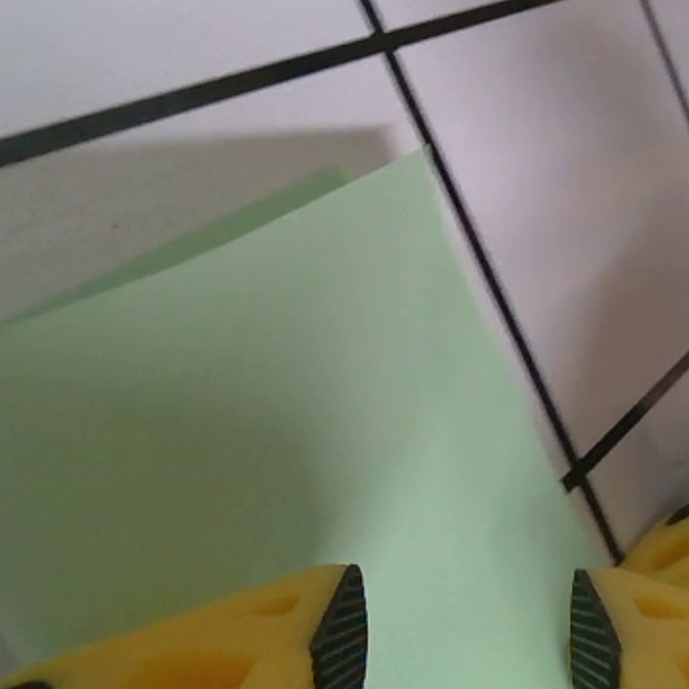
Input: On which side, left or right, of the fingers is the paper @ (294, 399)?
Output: Left.
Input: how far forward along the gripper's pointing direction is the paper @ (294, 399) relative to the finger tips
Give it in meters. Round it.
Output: Approximately 0.04 m.
